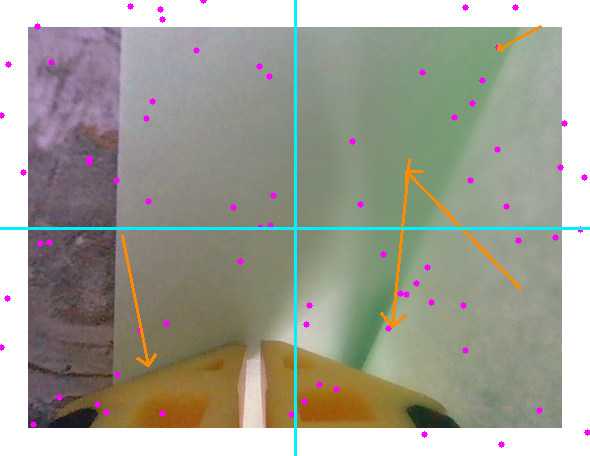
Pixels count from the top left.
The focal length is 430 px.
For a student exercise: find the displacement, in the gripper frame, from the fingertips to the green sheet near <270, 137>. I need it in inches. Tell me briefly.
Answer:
0.1 inches right, 2.1 inches up and 0.3 inches back from the fingertips.
